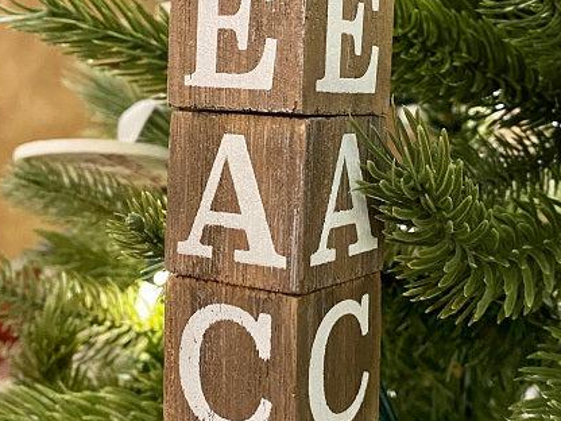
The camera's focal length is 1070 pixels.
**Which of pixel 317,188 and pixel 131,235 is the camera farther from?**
Pixel 131,235

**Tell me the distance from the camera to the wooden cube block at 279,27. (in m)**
0.214 m

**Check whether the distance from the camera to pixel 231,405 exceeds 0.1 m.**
Yes

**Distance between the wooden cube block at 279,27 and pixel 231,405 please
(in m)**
0.080 m

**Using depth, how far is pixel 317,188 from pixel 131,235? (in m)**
0.075 m

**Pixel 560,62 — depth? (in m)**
0.251 m

